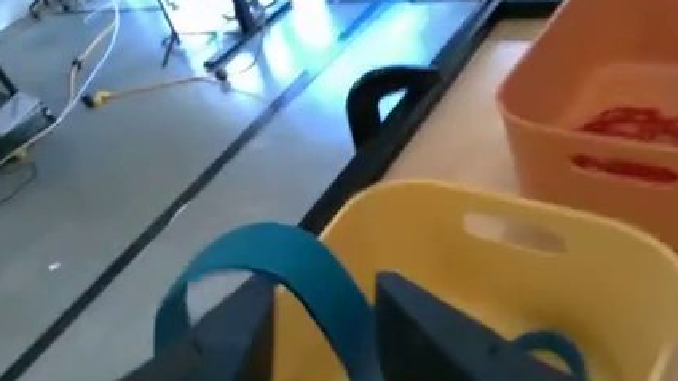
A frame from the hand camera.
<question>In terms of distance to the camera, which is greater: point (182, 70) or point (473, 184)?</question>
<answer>point (182, 70)</answer>
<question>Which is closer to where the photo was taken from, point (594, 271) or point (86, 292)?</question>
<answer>point (594, 271)</answer>
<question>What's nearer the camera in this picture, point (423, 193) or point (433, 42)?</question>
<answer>point (423, 193)</answer>
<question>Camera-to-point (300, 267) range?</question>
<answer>around 11.8 cm</answer>
